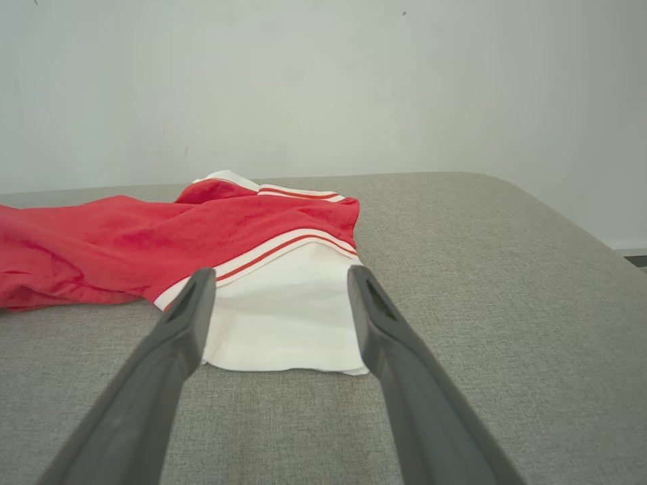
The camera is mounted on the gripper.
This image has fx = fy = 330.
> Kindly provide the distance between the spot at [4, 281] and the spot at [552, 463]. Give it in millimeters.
The distance is about 347 millimeters.
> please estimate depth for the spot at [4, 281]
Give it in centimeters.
That's 20.3 centimeters.
